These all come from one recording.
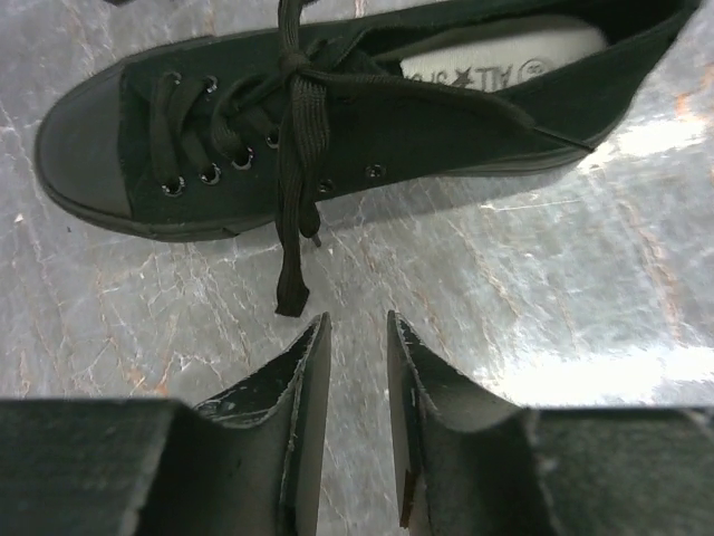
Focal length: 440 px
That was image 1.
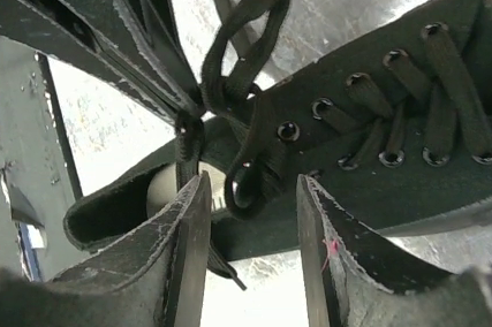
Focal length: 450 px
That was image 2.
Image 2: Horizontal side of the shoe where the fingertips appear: left
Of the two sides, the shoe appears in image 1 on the left.
